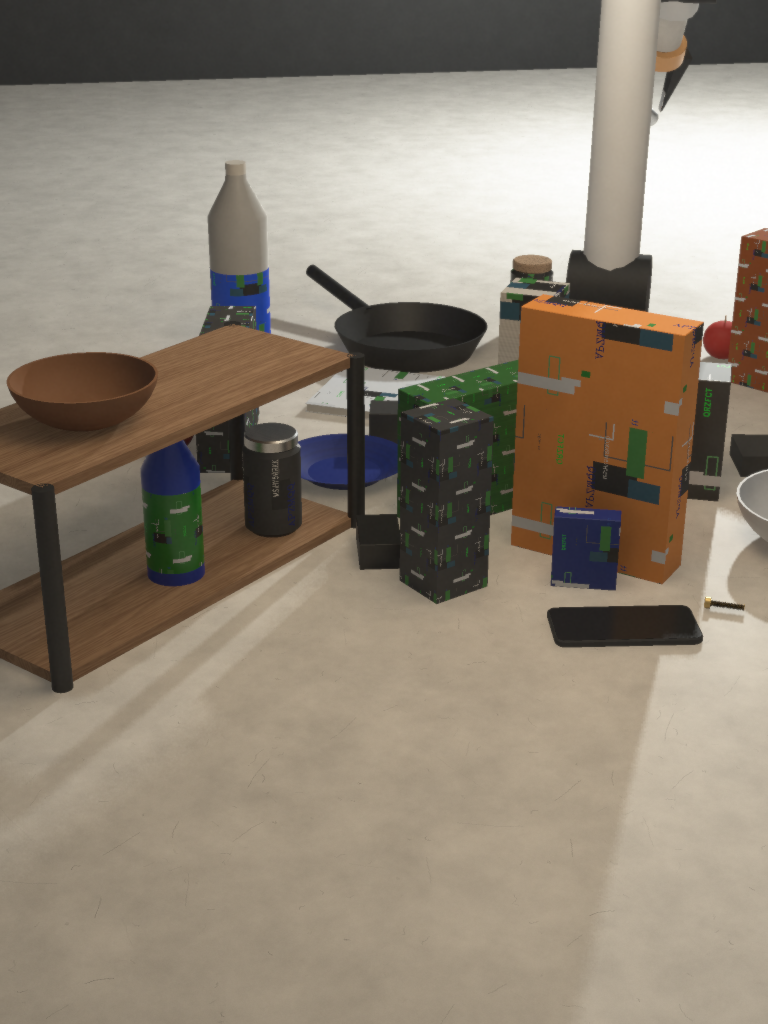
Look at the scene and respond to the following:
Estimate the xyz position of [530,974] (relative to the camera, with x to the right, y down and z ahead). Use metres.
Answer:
(0.109, 0.343, 1.131)

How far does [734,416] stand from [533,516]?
53.9 centimetres

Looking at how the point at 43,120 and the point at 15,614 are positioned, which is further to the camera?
the point at 43,120

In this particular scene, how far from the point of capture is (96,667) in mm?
1526

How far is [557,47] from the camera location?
4.906 m

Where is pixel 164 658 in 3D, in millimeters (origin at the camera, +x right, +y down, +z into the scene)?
(-222, 148, 1545)

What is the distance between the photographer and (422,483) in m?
1.614

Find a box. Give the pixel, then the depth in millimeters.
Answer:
[585, 548], 1663 millimeters

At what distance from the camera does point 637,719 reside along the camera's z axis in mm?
1445

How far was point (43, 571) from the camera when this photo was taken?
1429mm

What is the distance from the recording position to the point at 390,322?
97.73 inches

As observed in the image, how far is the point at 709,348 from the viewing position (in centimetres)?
236.0

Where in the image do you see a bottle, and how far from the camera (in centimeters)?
(239, 246), 222.3 centimeters

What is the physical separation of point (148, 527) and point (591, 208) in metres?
0.857

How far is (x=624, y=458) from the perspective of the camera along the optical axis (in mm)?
1660

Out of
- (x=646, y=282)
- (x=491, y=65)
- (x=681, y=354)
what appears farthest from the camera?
(x=491, y=65)

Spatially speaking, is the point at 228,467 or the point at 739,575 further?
the point at 228,467

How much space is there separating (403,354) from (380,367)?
54 mm

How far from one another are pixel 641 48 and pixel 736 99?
8.376ft
